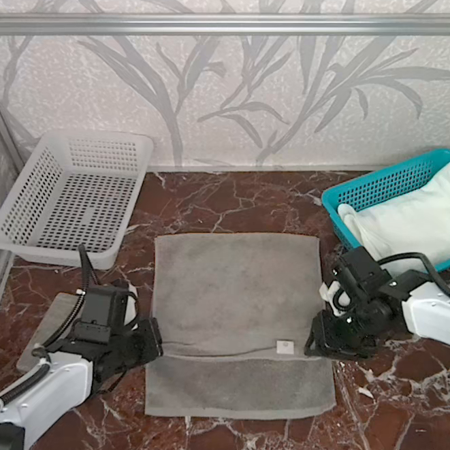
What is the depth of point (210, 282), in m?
1.03
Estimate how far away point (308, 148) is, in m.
1.25
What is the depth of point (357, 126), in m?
1.20
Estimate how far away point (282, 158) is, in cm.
127.3
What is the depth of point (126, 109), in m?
1.16
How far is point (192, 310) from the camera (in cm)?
98.7
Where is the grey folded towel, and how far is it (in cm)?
(233, 310), 98.5 cm
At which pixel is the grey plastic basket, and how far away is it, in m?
(77, 191), 1.204 m
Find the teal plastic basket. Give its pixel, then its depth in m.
(393, 180), 1.129 m
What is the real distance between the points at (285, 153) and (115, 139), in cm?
41.8
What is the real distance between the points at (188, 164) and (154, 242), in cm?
29.6
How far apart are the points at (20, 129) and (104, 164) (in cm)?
20.9
